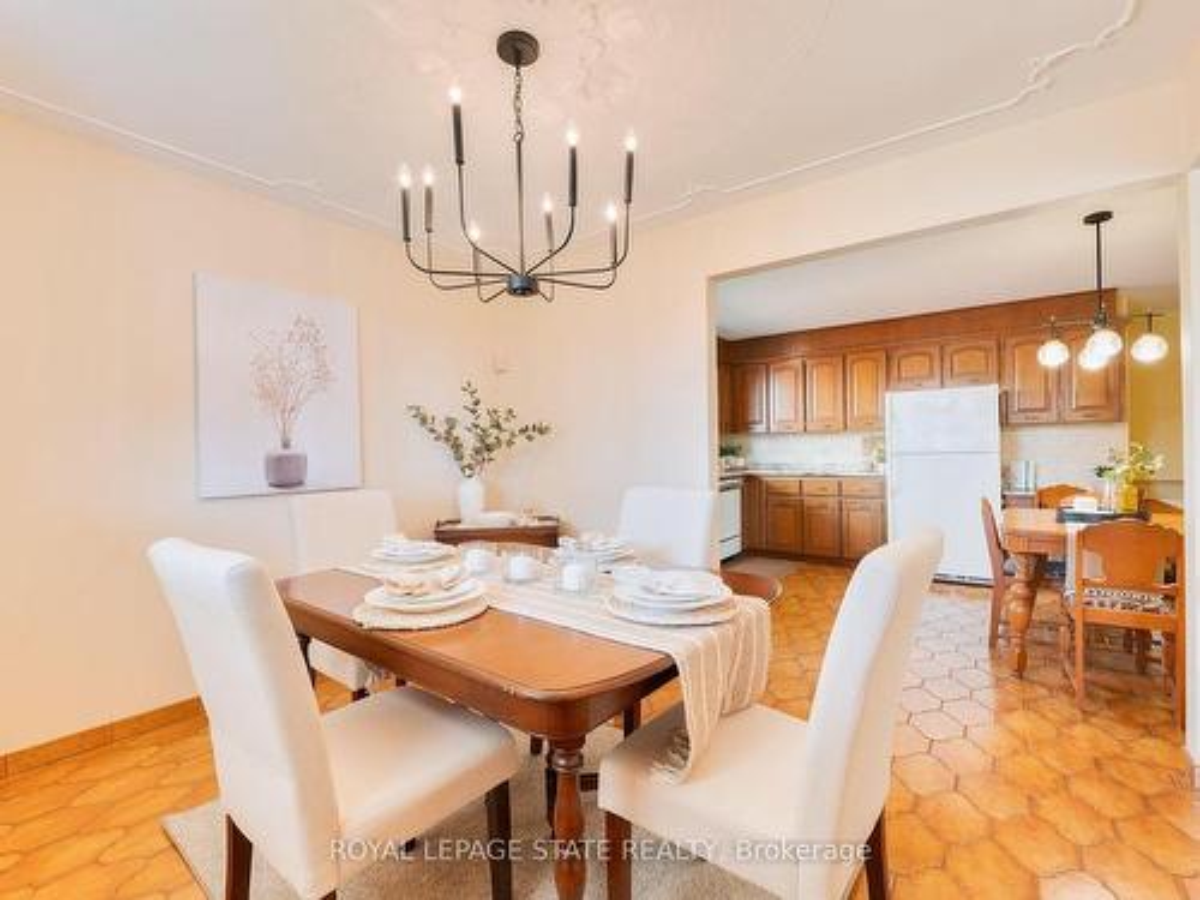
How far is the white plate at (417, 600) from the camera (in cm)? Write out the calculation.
Edge pixels: (363, 602), (486, 591)
True size ≈ 31.5 cm
Size in pixels = √((486 - 363)² + (602 - 591)²) = 123 px
Focal length ≈ 560 px
Depth = focal length · true size / size in pixels = 560 · 31.5 / 123 = 143.4 cm
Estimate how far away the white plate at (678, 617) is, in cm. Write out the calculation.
Edge pixels: (607, 611), (735, 610)
True size ≈ 30.1 cm
Size in pixels = √((735 - 607)² + (611 - 610)²) = 128 px
Depth = focal length · true size / size in pixels = 560 · 30.1 / 128 = 131.7 cm
